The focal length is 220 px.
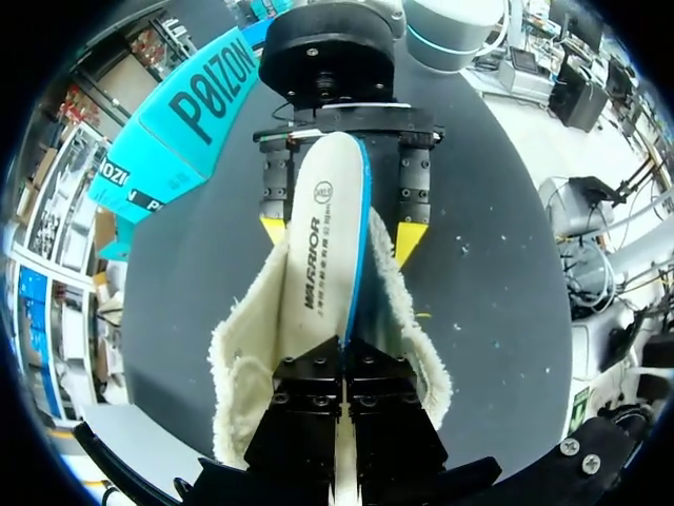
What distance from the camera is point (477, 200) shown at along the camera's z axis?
169mm

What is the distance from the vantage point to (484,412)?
12.0 centimetres

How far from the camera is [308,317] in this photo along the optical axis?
12.2cm

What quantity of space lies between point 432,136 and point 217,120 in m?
0.34

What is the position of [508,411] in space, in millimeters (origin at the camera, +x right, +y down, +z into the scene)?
(132, 123, 114)

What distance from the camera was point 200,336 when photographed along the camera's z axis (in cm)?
19.8

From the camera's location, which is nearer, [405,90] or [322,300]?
[322,300]

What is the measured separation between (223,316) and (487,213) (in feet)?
0.88

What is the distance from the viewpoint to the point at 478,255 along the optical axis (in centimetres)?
15.7

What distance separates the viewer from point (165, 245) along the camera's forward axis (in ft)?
0.85

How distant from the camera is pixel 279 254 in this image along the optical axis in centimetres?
13.4

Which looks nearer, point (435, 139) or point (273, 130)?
point (435, 139)

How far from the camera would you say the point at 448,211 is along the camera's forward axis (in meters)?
0.17

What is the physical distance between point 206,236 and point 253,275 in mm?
99

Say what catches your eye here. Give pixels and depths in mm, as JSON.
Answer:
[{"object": "insole", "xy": [321, 242], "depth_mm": 121}]

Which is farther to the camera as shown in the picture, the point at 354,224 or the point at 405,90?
the point at 405,90

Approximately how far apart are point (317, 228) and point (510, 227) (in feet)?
0.53

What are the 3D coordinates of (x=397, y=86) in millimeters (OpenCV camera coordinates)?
(71, -245, 236)
